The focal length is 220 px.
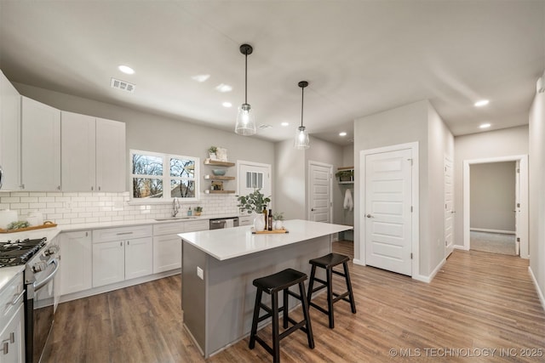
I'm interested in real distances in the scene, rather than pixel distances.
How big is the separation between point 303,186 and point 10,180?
470 cm

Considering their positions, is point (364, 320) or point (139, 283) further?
point (139, 283)

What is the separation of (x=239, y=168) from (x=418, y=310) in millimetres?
4147

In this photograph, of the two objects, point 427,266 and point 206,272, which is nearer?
point 206,272

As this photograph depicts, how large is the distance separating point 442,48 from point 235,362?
3.46 metres

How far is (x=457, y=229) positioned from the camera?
5.37 metres

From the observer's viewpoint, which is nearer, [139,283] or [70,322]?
[70,322]

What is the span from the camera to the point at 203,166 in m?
4.77

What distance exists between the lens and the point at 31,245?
1908 mm

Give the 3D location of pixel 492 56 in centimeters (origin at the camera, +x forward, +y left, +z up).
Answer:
(232, -230, 131)

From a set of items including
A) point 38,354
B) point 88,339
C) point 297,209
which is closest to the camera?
point 38,354

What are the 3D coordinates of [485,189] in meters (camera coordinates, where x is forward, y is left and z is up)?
(7.59, -7.31, -0.26)

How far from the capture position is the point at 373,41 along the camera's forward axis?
82.6 inches

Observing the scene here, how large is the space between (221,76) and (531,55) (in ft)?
10.9

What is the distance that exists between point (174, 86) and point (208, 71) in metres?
0.65

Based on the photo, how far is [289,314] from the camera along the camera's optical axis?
2.54 meters

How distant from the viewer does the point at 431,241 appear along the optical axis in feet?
11.5

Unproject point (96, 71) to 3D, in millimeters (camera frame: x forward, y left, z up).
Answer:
(2602, 2065, 1290)

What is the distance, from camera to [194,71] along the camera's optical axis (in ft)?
8.56

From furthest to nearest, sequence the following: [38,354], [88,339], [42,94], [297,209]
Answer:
[297,209] > [42,94] > [88,339] > [38,354]

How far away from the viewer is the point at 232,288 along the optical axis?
2061 millimetres

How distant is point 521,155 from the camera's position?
4586 millimetres

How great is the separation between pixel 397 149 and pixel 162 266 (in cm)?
433
